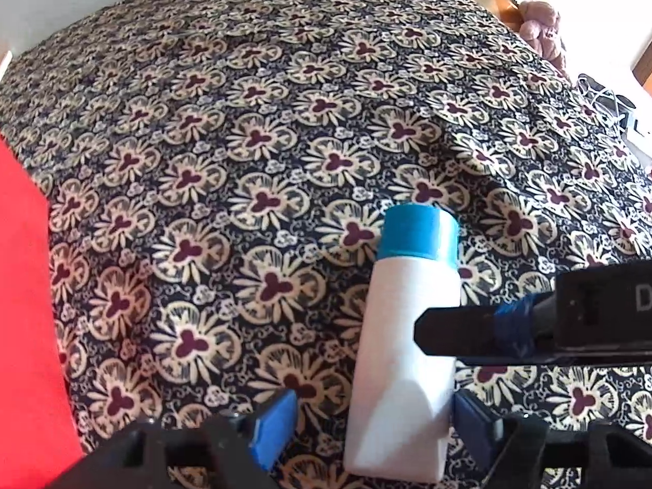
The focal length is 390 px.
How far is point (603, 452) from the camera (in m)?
0.072
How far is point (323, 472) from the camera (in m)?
0.150
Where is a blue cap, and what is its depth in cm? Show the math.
Pixel: (423, 231)
Edges: (382, 230), (458, 238)
Span in the image = √((458 − 382)² + (238 − 230)²) = 76 px
Actual span ≈ 3.1 cm
Distance = focal length × actual span / span in the image = 390 × 3.1 / 76 = 15.9 cm
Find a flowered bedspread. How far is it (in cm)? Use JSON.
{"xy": [220, 137], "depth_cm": 21.0}
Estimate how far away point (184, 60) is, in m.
0.242
